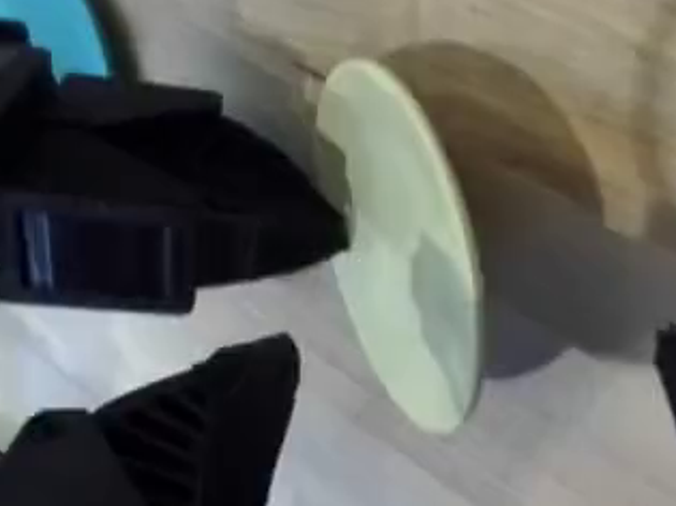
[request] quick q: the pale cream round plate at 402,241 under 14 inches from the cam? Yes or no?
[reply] yes
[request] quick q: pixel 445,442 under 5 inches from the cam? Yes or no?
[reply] no
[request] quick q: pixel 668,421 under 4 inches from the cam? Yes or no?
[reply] no
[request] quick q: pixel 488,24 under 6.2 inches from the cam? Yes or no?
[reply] no
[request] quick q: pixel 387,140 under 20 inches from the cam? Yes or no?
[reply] yes
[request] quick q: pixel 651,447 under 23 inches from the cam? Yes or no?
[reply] yes
